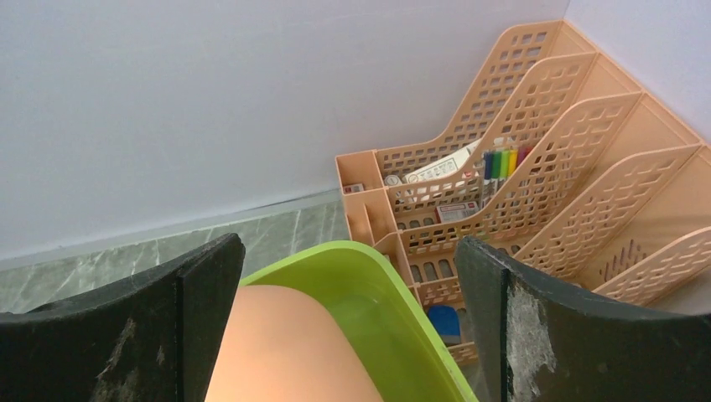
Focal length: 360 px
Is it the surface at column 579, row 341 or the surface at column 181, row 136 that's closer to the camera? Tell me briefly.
The surface at column 579, row 341, by the look of it.
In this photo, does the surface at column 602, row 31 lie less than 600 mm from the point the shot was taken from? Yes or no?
Yes
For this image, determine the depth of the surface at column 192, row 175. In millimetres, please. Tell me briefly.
The depth is 555 mm.
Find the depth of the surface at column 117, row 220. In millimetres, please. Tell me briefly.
Approximately 588 mm.
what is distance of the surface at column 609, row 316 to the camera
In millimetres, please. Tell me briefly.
That's 60 mm.
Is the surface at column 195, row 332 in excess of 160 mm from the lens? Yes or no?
No
